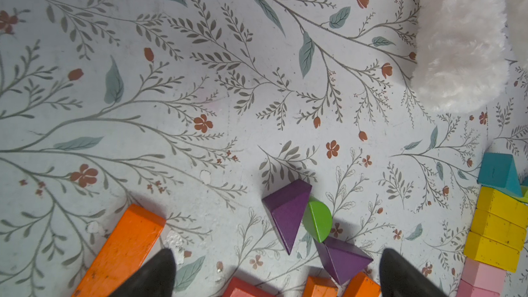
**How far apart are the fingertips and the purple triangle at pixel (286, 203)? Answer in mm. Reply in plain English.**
The distance separating the purple triangle at pixel (286, 203) from the fingertips is 86 millimetres.

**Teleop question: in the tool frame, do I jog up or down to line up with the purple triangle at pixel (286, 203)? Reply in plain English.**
In the tool frame, pointing straight at the purple triangle at pixel (286, 203) requires the gripper to move down.

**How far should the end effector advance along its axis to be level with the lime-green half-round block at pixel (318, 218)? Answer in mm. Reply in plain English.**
Looking down the gripper's axis, the fingertips are behind the lime-green half-round block at pixel (318, 218) by 76 millimetres.

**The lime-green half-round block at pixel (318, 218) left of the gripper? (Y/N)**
N

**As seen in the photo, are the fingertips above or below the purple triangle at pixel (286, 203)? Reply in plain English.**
The fingertips appear below the purple triangle at pixel (286, 203) in the photo.

